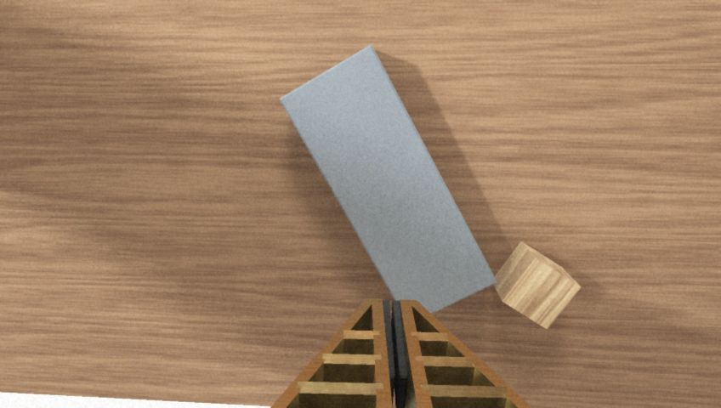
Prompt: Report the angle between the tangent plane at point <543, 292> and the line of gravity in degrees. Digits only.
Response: 90

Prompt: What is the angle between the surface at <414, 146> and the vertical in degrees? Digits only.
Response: 90

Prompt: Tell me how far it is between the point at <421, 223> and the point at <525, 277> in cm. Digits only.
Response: 6

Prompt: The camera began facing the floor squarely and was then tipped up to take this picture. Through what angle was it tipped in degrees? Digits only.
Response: 13

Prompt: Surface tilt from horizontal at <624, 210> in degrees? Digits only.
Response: 0

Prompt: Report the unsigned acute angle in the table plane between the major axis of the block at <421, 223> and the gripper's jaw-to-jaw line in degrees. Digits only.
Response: 59

